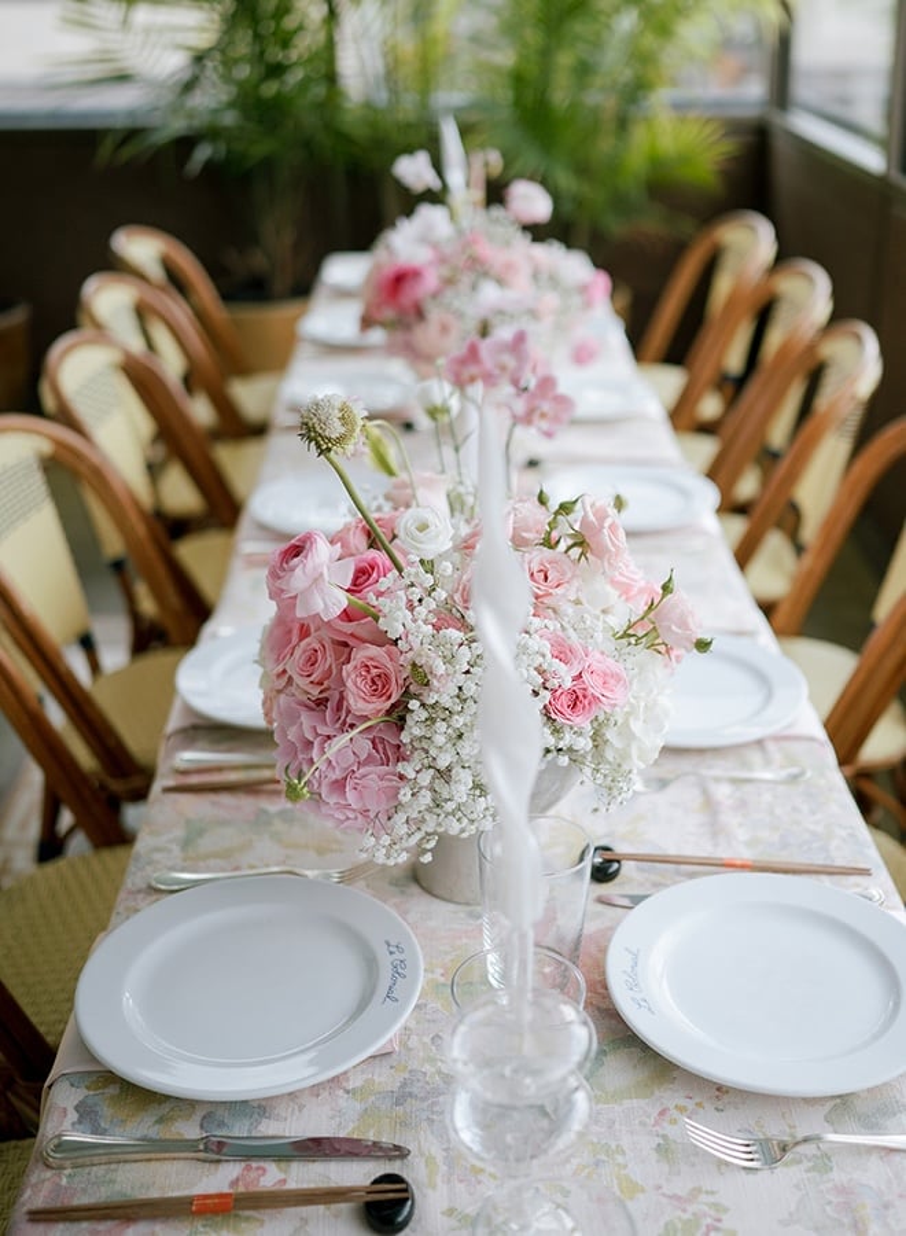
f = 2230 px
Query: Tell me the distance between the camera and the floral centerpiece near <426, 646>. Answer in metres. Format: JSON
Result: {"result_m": 1.67}
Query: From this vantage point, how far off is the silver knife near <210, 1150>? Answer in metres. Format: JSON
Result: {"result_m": 1.58}
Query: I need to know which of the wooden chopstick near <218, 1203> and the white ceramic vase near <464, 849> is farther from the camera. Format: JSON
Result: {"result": "white ceramic vase"}
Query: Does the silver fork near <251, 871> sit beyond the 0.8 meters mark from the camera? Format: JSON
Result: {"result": true}
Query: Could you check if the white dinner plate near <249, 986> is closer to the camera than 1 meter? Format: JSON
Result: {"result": false}
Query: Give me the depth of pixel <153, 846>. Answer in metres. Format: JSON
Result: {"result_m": 1.94}
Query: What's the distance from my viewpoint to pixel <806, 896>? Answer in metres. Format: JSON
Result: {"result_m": 1.81}
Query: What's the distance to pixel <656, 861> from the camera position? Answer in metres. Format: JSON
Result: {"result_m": 1.89}
